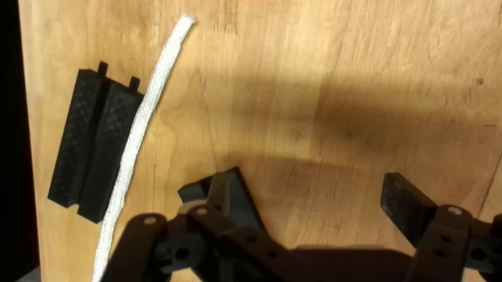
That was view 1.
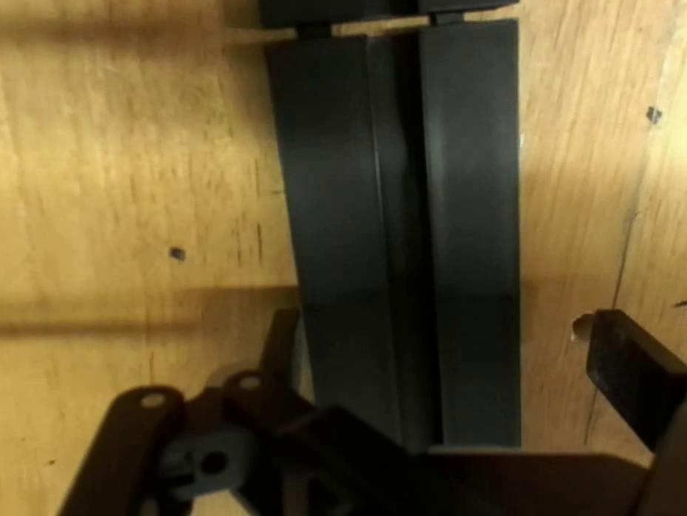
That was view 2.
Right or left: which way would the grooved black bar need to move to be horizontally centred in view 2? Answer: left
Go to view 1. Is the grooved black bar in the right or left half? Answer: left
